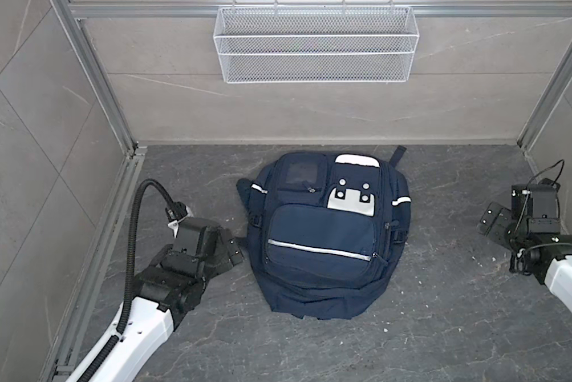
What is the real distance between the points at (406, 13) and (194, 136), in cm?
68.6
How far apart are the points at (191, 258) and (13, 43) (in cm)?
57.8
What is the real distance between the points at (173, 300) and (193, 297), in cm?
3.8
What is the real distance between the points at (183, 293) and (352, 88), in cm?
74.1
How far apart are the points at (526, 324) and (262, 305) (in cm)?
57.4
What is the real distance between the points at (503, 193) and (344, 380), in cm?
65.4
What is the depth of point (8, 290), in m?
0.765
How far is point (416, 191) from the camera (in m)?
1.132
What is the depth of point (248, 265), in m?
0.941
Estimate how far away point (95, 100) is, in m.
1.097
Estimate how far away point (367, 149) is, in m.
1.216
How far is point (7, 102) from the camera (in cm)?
77.2
